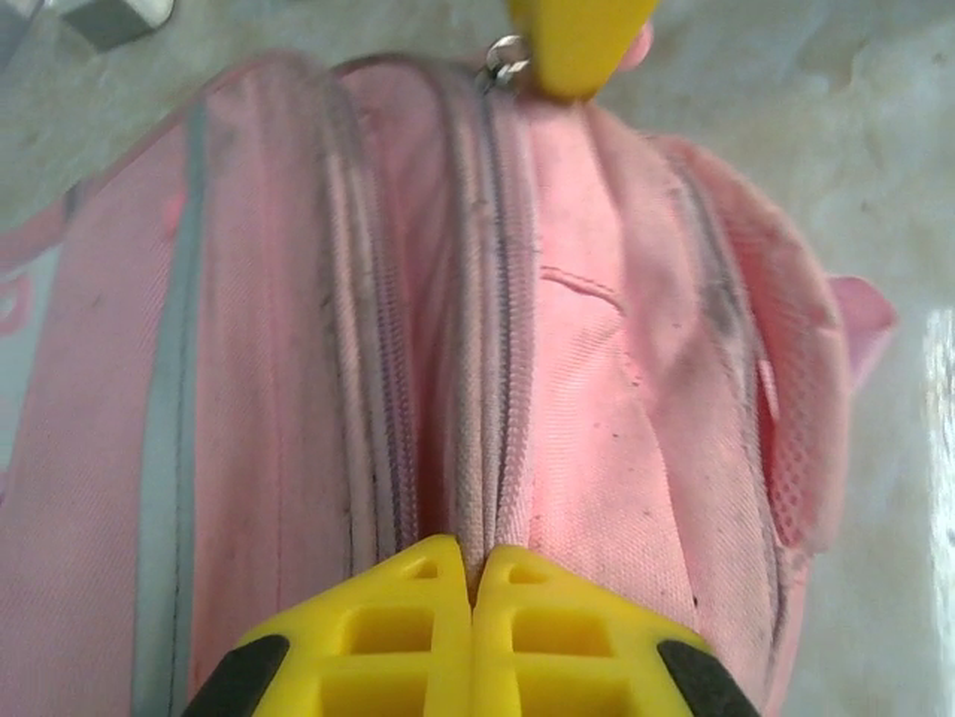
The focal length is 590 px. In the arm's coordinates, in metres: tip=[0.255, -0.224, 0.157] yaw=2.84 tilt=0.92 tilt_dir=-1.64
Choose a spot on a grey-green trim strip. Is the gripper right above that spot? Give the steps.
Grey-green trim strip: at (167, 496)
Where the gripper would land: (582, 609)
Offset right in the picture ≈ -0.090 m
Offset up in the picture ≈ 0.023 m
Picture right, in the arm's axes = (cos(yaw), sin(yaw)) = (cos(2.84), sin(2.84)) = (-0.955, 0.297)
Picture up, in the arm's axes = (-sin(yaw), cos(yaw)) = (-0.297, -0.955)
Move = offset right × picture right + offset up × picture up = -0.090 × (-0.955, 0.297) + 0.023 × (-0.297, -0.955) = (0.079, -0.049) m
Target = tip + move = (0.255, -0.224) + (0.079, -0.049) = (0.334, -0.273) m
Length of the move = √(0.079² + (-0.049)²) = 0.093 m
Lined up (within 0.02 m)? 0.093 ≥ 0.02, so no
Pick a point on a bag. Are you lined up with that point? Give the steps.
Bag: at (379, 305)
Where the gripper would land: (582, 609)
Offset right in the picture ≈ -0.023 m
Offset up in the picture ≈ 0.057 m
Picture right, in the arm's axes = (cos(yaw), sin(yaw)) = (cos(2.84), sin(2.84)) = (-0.955, 0.297)
Picture up, in the arm's axes = (-sin(yaw), cos(yaw)) = (-0.297, -0.955)
Move = offset right × picture right + offset up × picture up = -0.023 × (-0.955, 0.297) + 0.057 × (-0.297, -0.955) = (0.005, -0.061) m
Target = tip + move = (0.255, -0.224) + (0.005, -0.061) = (0.260, -0.285) m
Length of the move = √(0.005² + (-0.061)²) = 0.061 m
Lined up (within 0.02 m)? 0.061 ≥ 0.02, so no
